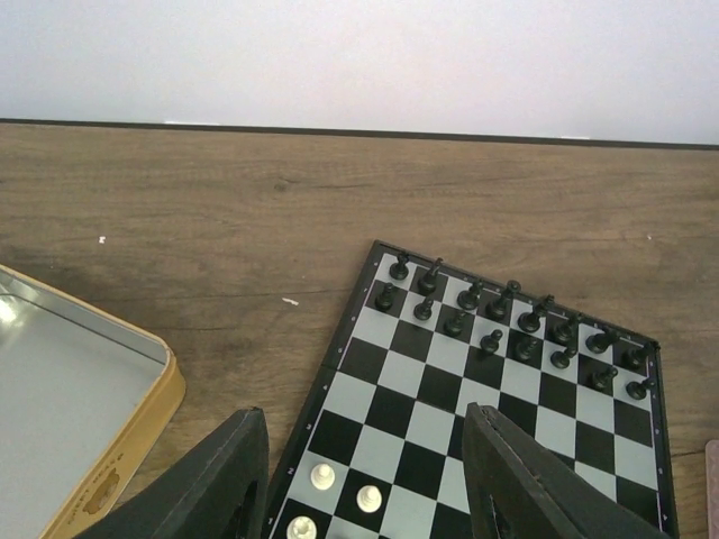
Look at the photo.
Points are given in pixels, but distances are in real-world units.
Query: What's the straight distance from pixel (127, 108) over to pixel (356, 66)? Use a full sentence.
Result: Taking depth into account, pixel (127, 108) and pixel (356, 66) are 0.271 m apart.
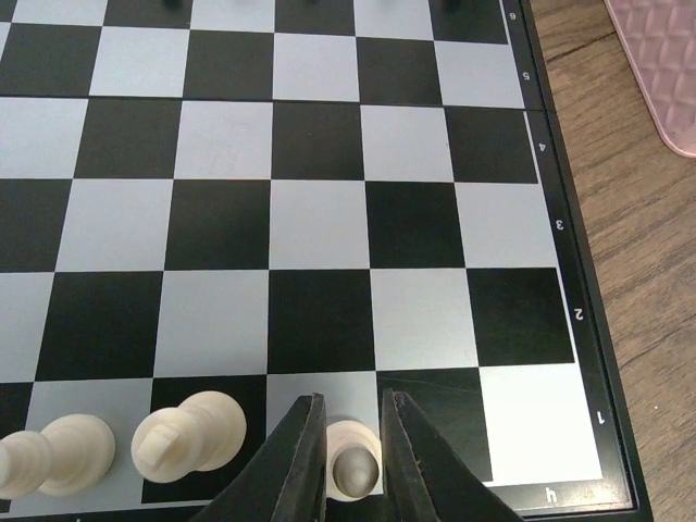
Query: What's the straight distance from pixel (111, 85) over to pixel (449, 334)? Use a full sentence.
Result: Taking depth into account, pixel (111, 85) and pixel (449, 334) are 0.144 m apart.
